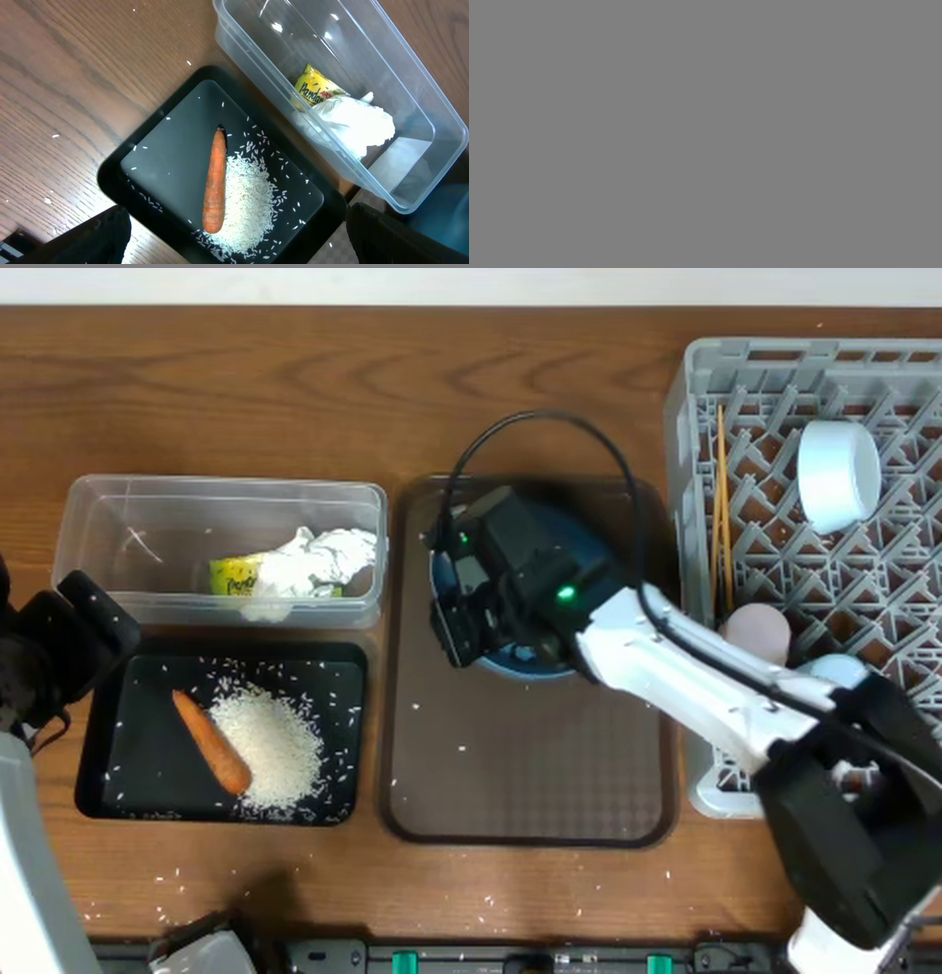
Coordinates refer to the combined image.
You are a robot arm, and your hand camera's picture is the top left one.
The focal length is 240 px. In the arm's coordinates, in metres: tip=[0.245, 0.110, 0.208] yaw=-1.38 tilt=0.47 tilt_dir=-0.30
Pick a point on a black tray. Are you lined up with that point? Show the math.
Black tray: at (140, 164)
Spot straight below the gripper: (196, 149)
Error right in the picture ≈ -0.068 m
Error up in the picture ≈ -0.018 m
Picture right, in the arm's axes = (cos(yaw), sin(yaw)) = (cos(-1.38), sin(-1.38)) = (0.190, -0.982)
Picture up, in the arm's axes = (-sin(yaw), cos(yaw)) = (0.982, 0.190)
Move = error right × picture right + error up × picture up = -0.068 × (0.190, -0.982) + (-0.018) × (0.982, 0.190) = (-0.031, 0.063) m
Target = tip + move = (0.245, 0.110) + (-0.031, 0.063) = (0.214, 0.173) m
Length of the move = √((-0.031)² + 0.063²) = 0.070 m
Lined up (within 0.02 m)? 0.070 ≥ 0.02, so no
